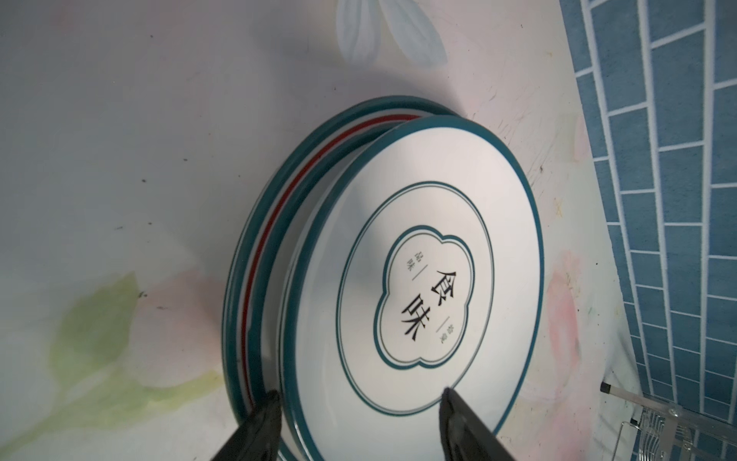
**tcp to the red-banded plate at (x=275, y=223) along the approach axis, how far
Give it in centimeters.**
3.2 cm

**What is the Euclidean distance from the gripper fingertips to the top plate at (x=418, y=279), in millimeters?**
71 mm

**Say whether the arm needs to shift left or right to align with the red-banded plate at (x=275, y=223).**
Left

